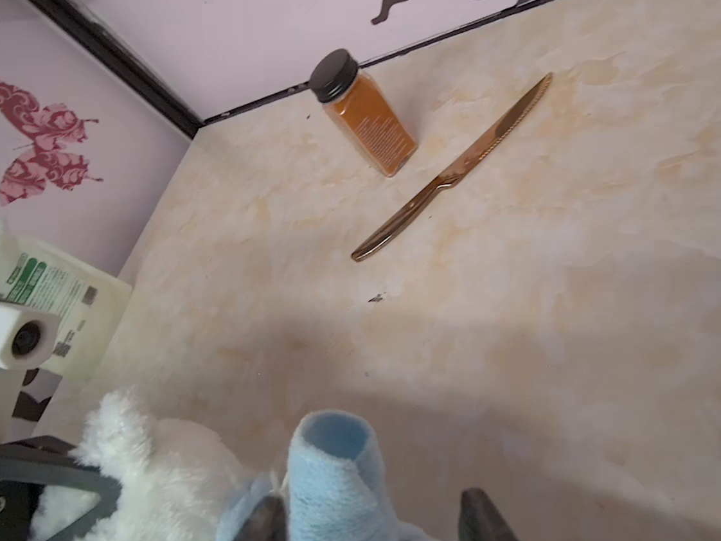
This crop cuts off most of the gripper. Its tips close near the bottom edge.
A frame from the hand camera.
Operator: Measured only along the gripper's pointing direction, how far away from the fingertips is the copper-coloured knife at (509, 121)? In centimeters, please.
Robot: about 30.5 cm
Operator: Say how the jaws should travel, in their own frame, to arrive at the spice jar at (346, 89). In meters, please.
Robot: left by 0.014 m, then up by 0.050 m, then forward by 0.311 m
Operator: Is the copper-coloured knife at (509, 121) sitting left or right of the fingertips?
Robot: right
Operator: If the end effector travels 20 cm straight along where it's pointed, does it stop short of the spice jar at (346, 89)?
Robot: yes
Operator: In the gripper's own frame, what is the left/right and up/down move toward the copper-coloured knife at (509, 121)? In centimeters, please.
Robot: right by 12.0 cm, then up by 2.7 cm
